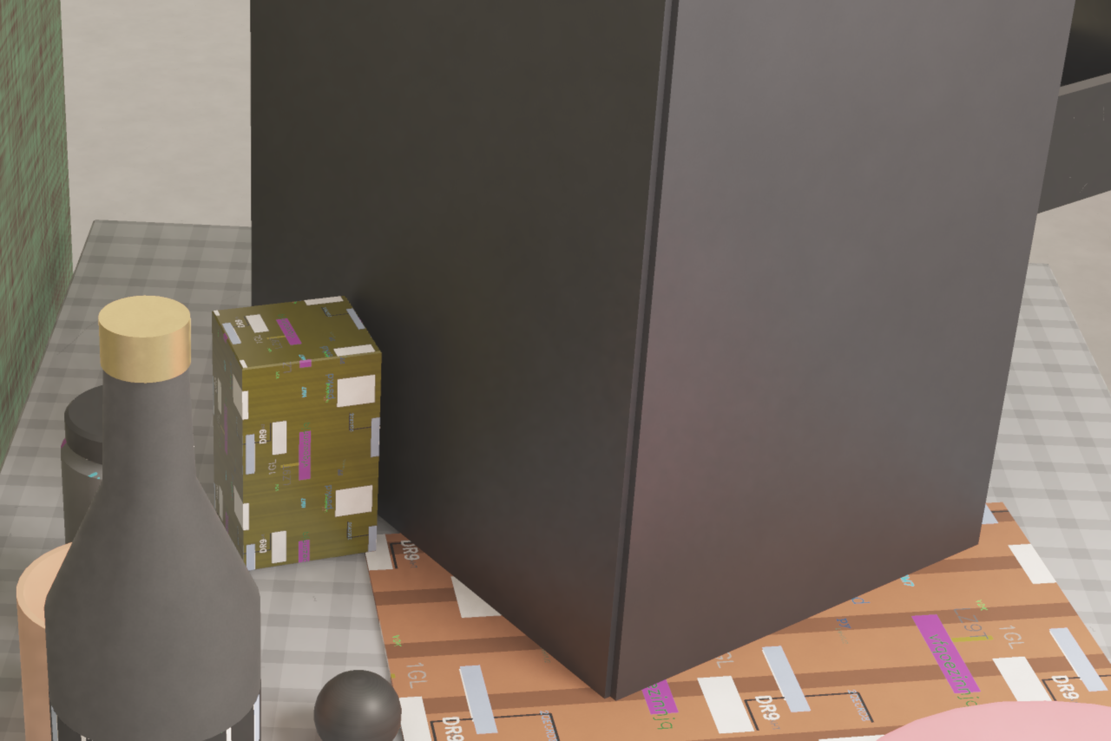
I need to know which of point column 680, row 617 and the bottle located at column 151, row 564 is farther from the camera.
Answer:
point column 680, row 617
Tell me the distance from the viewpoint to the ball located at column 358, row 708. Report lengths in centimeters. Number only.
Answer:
100.9
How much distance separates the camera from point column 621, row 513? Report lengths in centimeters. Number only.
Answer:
102.8
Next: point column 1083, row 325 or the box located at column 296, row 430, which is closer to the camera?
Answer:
box located at column 296, row 430
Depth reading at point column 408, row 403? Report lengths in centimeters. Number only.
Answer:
115.3
